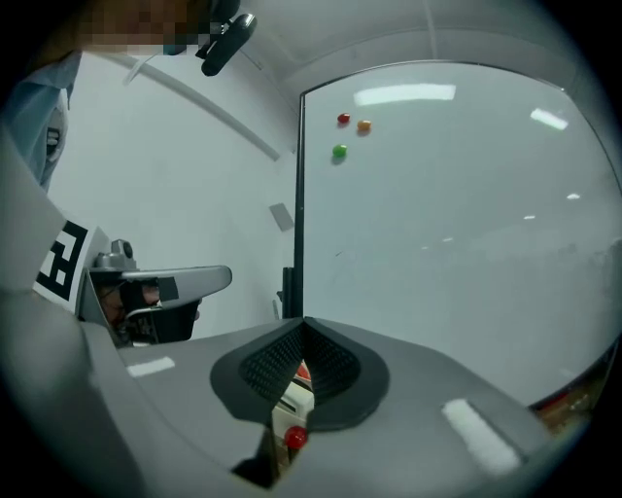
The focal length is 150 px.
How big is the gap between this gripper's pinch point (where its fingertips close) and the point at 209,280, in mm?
93

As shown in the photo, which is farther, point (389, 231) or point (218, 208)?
point (218, 208)

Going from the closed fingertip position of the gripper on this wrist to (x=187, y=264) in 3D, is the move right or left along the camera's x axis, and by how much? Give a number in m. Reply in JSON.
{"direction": "left", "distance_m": 0.574}

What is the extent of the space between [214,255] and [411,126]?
90.5cm

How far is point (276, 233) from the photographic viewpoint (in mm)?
1130

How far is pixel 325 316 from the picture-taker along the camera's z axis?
229 millimetres

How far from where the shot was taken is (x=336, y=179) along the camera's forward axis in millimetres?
256

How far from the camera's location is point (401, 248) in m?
0.192

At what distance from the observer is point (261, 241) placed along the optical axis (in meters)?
1.000

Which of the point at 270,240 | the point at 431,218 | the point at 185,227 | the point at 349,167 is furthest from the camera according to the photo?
the point at 270,240

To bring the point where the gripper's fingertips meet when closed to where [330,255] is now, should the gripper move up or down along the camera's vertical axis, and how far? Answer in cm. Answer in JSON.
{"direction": "up", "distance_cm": 3.8}

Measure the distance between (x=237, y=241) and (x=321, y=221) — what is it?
28.94 inches

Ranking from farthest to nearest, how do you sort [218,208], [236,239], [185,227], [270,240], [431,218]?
[270,240] → [236,239] → [218,208] → [185,227] → [431,218]

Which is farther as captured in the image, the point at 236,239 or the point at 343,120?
the point at 236,239

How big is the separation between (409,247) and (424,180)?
112mm

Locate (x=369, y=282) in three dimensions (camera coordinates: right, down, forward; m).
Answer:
(0.090, 0.055, 0.207)

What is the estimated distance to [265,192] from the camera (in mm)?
1071

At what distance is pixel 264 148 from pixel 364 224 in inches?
48.42

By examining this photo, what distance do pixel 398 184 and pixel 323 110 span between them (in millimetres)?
296

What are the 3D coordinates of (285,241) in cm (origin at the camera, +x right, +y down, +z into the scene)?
(-19.3, -3.5, 114.7)

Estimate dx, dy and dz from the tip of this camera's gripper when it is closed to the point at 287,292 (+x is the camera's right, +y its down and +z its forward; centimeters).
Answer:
(-3.4, 3.0, 15.0)

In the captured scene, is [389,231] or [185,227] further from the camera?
[185,227]

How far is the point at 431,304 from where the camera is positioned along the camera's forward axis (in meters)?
0.162

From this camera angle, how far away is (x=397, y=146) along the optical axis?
0.689 ft

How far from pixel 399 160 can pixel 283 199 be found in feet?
3.081

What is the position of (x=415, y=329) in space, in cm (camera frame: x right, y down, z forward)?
(15.0, 11.8, 16.5)

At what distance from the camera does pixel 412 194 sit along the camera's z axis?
193 mm
